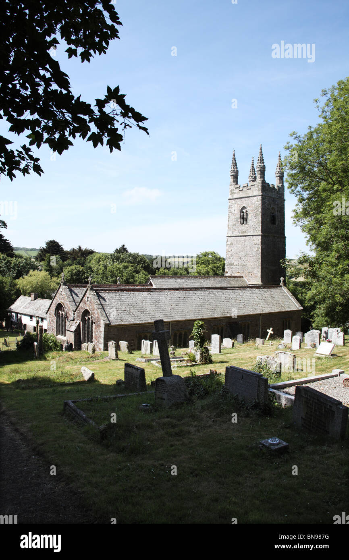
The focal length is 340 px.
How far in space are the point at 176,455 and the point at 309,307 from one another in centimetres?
3304

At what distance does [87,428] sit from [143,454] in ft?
6.41

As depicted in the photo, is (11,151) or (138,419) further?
(138,419)

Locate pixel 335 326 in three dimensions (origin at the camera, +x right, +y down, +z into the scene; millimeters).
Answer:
(12928, 3696, 27516)

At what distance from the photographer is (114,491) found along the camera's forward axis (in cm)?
562

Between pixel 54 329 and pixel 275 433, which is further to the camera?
pixel 54 329

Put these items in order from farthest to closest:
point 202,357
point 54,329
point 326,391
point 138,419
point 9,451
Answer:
point 54,329 > point 202,357 > point 326,391 > point 138,419 > point 9,451

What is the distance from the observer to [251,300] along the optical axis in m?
31.4

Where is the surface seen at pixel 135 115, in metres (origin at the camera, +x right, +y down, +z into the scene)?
(-0.63, -2.62, 5.48)

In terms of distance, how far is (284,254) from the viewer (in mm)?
41219

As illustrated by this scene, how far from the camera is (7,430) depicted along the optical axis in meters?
8.79

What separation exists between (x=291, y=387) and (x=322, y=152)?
16388mm

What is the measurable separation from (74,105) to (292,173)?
21698 millimetres

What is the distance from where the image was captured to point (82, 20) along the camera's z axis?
226 inches

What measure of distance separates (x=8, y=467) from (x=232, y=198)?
1498 inches

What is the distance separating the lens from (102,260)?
66.7 metres

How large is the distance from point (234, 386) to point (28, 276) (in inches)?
2095

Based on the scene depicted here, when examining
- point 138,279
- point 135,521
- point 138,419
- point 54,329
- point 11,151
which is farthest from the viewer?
point 138,279

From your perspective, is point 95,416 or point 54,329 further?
point 54,329

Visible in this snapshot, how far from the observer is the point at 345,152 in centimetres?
1994

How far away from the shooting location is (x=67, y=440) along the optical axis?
7.87m

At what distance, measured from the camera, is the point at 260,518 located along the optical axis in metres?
4.89

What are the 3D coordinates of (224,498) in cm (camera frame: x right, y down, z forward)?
(79, 349, 547)
